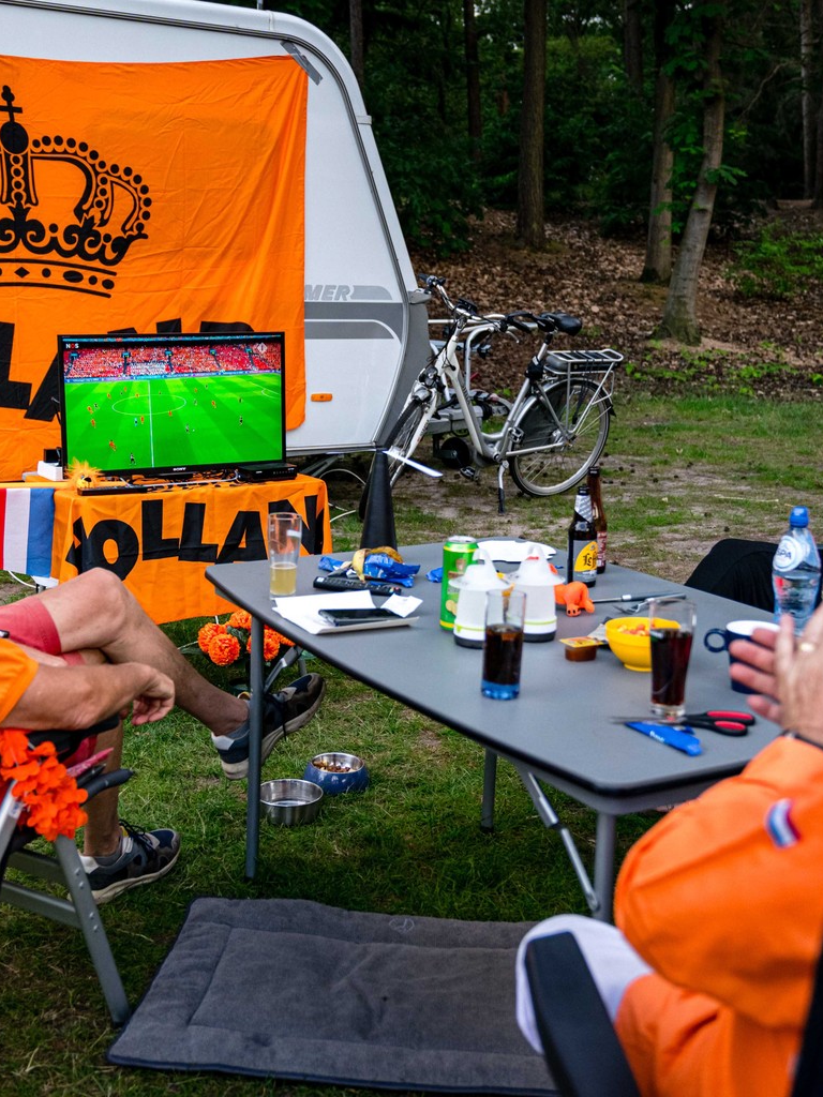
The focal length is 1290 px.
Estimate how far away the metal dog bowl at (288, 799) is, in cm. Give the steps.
Endpoints: (259, 794), (324, 794)
Actual span ≈ 18.4 cm
Span in pixels = 324 − 259 = 65 px
Distance = focal length × actual span / span in pixels = 1290 × 18.4 / 65 = 365.2 cm
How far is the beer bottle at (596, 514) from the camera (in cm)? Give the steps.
Endpoints: (592, 467), (604, 568)
Actual span ≈ 25.9 cm
Span in pixels = √((604 − 592)² + (568 − 467)²) = 102 px
Distance = focal length × actual span / span in pixels = 1290 × 25.9 / 102 = 327.6 cm
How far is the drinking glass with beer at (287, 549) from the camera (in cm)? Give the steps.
Endpoints: (285, 511), (285, 596)
Actual span ≈ 23.0 cm
Span in pixels = 596 − 511 = 85 px
Distance = focal length × actual span / span in pixels = 1290 × 23.0 / 85 = 349.1 cm
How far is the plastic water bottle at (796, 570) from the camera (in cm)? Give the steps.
Endpoints: (799, 505), (799, 634)
Actual span ≈ 31.0 cm
Span in pixels = 634 − 505 = 129 px
Distance = focal length × actual span / span in pixels = 1290 × 31.0 / 129 = 310.0 cm
